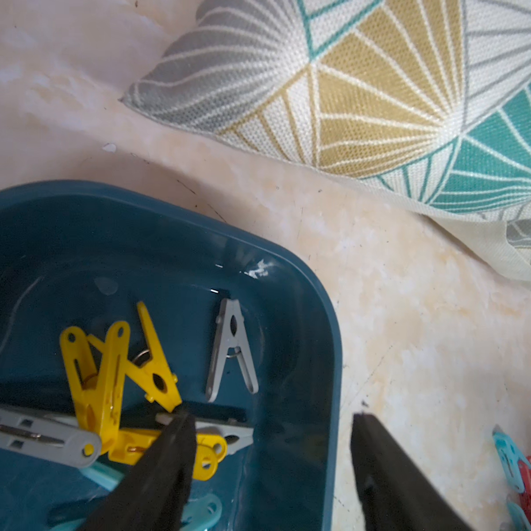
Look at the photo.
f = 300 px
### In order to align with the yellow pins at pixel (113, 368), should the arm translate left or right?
left

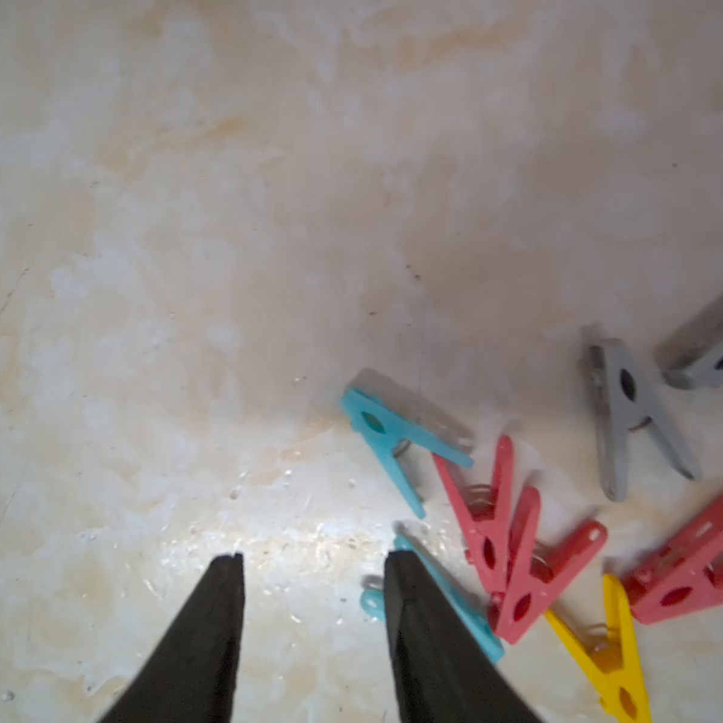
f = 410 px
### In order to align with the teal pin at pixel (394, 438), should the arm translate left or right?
right

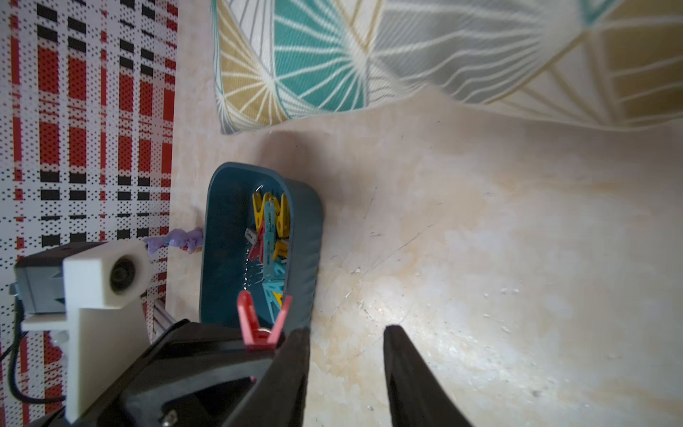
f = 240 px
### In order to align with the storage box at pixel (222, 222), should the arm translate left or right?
left

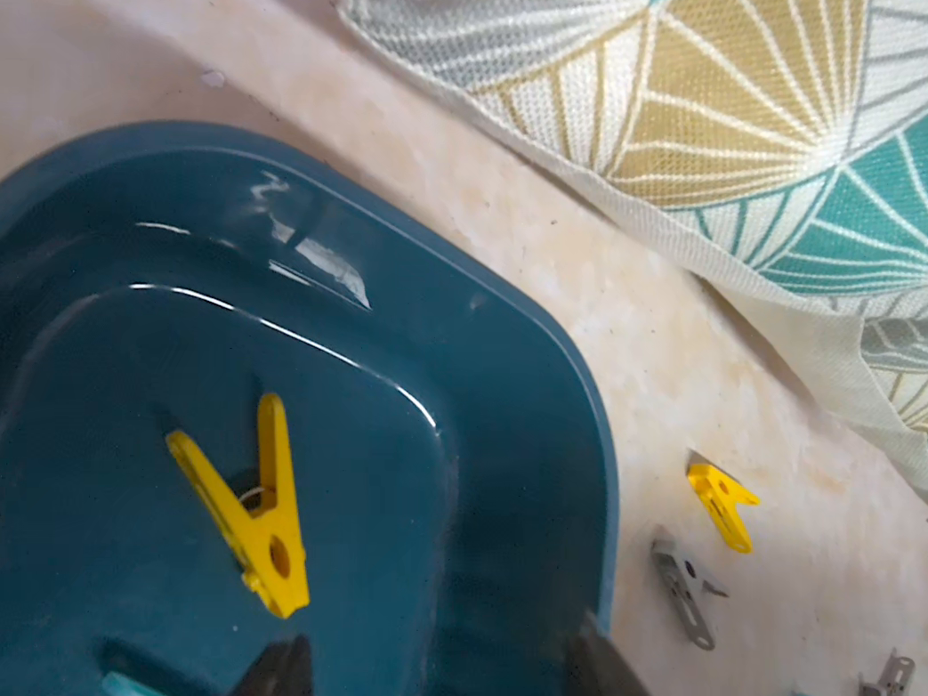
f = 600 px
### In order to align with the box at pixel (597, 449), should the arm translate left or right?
right

